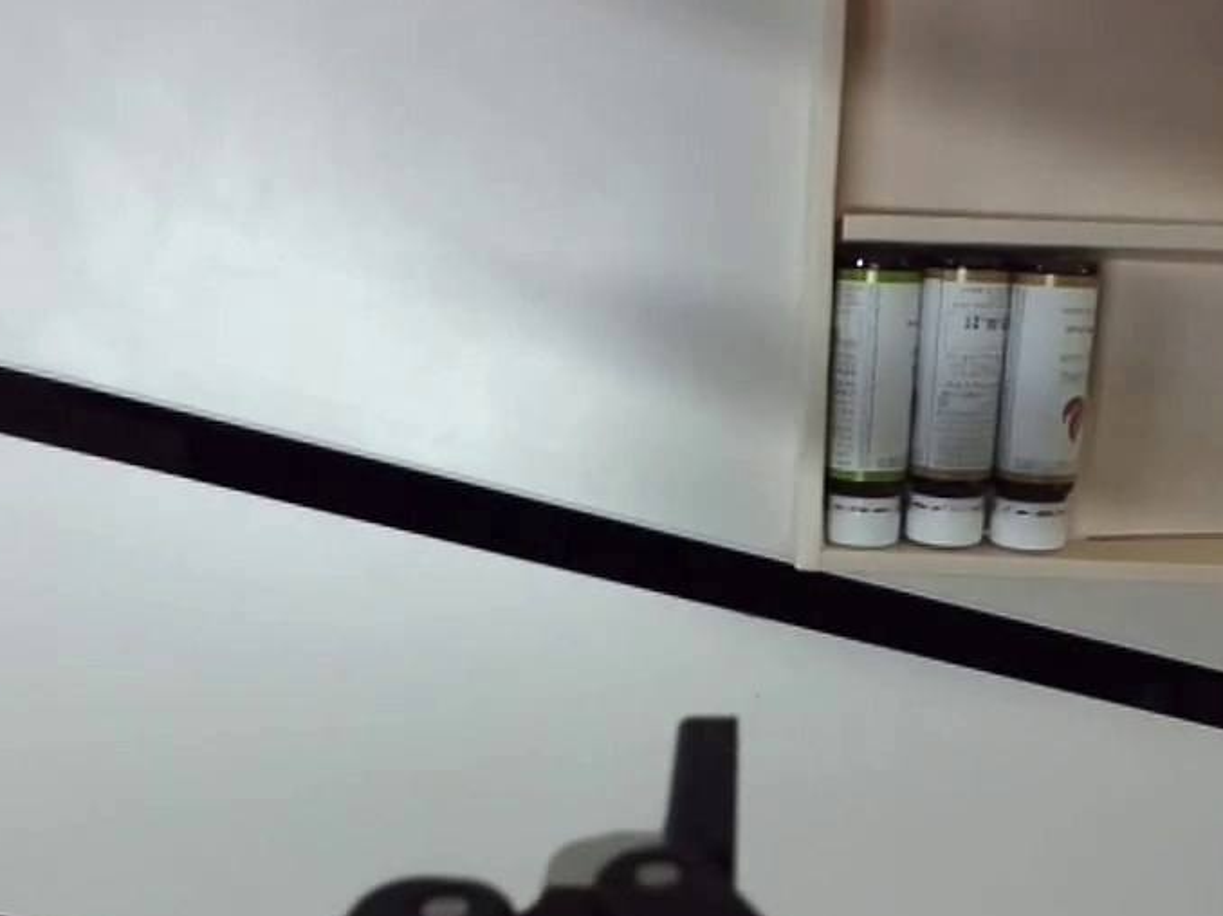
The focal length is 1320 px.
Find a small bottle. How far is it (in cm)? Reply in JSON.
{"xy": [1059, 291], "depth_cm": 34.6}
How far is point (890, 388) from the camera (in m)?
0.352
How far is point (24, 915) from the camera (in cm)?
41.1
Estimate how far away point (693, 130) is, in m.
0.352
